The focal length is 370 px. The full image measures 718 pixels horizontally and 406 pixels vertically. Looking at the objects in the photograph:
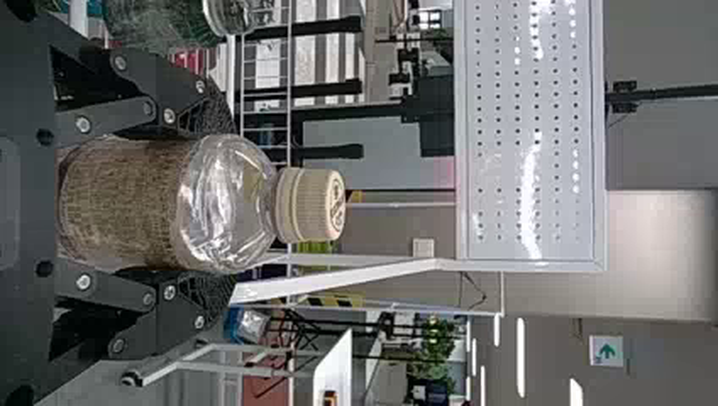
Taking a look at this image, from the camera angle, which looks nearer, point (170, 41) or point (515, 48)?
point (170, 41)

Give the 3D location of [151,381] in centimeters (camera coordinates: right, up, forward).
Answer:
(-92.9, -78.7, 159.0)

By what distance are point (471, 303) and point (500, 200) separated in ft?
5.61

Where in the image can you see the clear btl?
(212, 202)

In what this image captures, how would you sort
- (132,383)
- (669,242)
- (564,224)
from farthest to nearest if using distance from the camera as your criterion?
(669,242) > (132,383) > (564,224)

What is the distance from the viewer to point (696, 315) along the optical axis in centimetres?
185.6

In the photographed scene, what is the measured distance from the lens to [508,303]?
2048mm

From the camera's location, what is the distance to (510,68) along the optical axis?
0.50 metres

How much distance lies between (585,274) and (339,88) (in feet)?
5.33

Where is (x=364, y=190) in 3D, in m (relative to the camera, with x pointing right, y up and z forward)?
(0.002, 0.069, 2.268)

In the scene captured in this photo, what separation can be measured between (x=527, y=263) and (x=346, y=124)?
1956 millimetres

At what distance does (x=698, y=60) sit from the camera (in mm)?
2080

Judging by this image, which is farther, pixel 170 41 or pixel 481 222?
pixel 481 222

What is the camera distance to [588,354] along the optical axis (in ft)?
8.98

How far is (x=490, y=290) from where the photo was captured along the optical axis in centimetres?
202.4

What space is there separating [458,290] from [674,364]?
4.610ft

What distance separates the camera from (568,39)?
48.6 centimetres

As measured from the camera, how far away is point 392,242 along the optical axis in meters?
2.17
